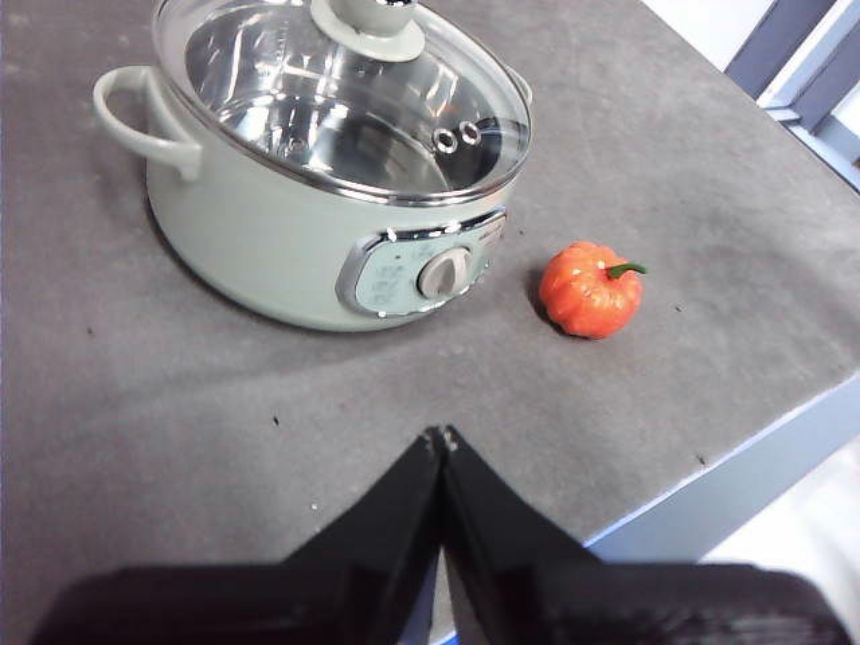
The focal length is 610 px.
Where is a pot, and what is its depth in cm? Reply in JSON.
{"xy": [258, 147], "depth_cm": 31.2}
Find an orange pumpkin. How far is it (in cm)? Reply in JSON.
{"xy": [589, 292], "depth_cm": 47.5}
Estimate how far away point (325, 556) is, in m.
0.08
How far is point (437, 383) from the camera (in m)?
0.43
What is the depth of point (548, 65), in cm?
80.6
